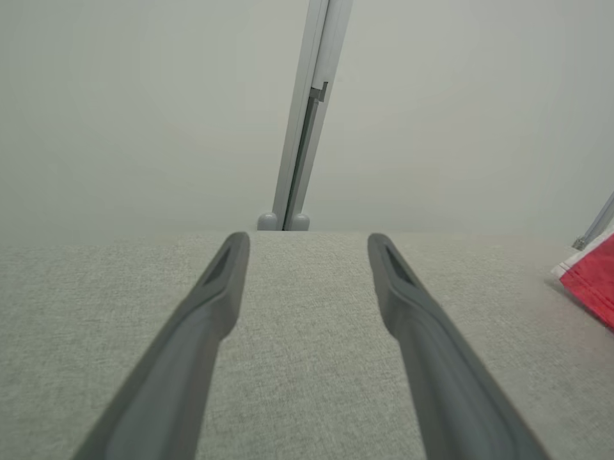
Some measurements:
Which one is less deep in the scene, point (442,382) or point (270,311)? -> For point (442,382) versus point (270,311), closer to the camera is point (442,382).
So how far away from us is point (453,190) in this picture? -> From the lens, point (453,190) is about 74.9 cm away.
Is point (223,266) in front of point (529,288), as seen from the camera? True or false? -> True
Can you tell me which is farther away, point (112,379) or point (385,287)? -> Of point (112,379) and point (385,287), the more remote from the camera is point (112,379).
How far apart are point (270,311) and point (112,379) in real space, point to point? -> Going straight from point (270,311) to point (112,379) covers 9.7 cm.
